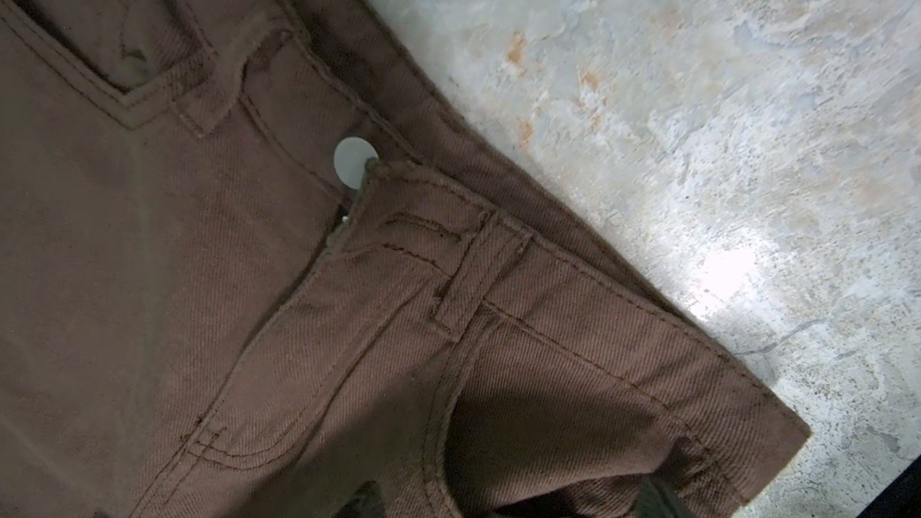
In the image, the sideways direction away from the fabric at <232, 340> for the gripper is right.
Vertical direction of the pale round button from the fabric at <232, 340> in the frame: up
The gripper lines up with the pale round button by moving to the left.
